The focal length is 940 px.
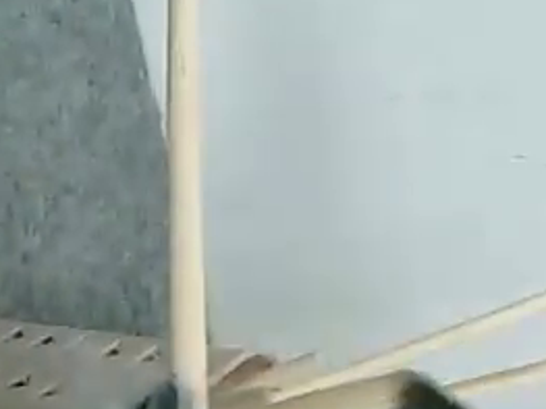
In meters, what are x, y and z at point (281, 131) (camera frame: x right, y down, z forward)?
(0.004, -0.035, 0.458)

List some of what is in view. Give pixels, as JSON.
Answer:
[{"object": "upright stick", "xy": [179, 111]}]

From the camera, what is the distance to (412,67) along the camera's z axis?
41.4cm

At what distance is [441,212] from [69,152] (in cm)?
17.4

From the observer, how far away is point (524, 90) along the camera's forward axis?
1.294 feet

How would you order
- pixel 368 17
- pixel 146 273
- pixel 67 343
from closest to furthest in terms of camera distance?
pixel 67 343 → pixel 368 17 → pixel 146 273

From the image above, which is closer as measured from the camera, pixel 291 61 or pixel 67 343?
pixel 67 343

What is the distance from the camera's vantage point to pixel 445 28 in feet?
1.314

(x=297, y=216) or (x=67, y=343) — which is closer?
(x=67, y=343)

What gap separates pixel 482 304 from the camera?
44.1 centimetres

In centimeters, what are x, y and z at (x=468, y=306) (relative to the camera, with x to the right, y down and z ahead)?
(9.1, 4.8, 44.5)

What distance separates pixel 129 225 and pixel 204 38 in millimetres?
101

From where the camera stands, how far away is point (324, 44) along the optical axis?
16.93 inches

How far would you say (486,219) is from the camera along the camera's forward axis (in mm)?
424

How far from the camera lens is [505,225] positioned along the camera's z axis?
421 millimetres

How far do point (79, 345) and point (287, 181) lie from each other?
0.182 m

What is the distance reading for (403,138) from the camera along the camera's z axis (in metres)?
0.428

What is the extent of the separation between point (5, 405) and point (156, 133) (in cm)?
22.9
